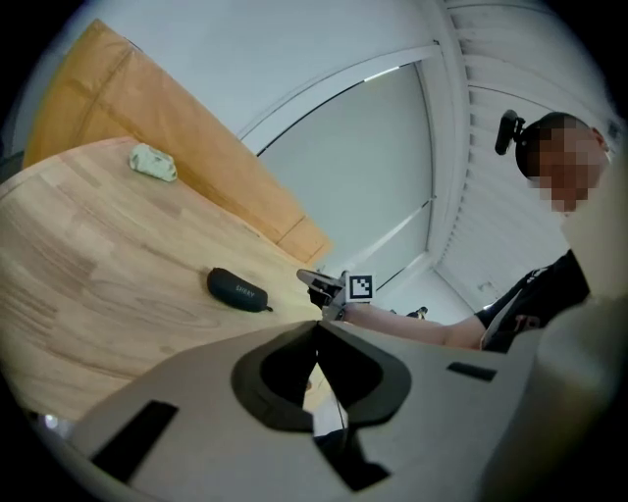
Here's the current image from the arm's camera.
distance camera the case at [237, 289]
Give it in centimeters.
31.1 cm.

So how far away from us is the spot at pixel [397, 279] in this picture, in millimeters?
3140 mm.

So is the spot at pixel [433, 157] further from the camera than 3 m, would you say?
No.

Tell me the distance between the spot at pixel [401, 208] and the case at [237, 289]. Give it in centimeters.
190.8 cm.

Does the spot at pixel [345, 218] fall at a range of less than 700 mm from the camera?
No.

